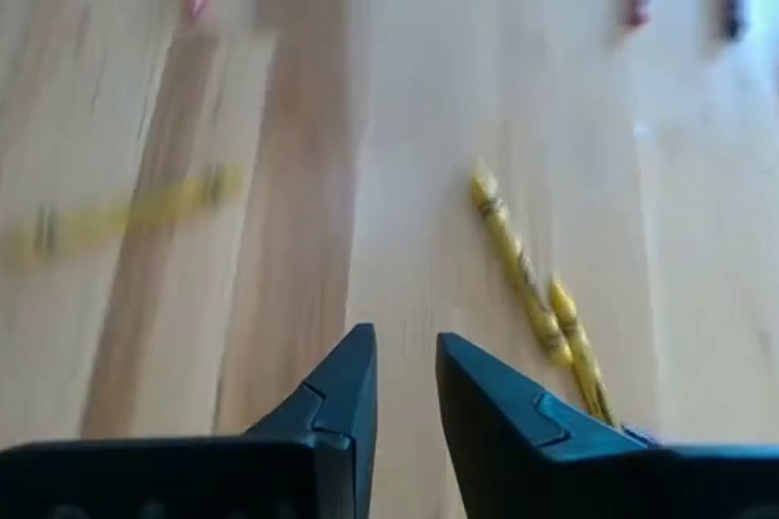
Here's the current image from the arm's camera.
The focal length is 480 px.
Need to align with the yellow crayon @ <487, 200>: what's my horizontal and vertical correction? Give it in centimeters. right by 3.9cm, up by 0.9cm
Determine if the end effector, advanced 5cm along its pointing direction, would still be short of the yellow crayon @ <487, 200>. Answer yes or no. yes
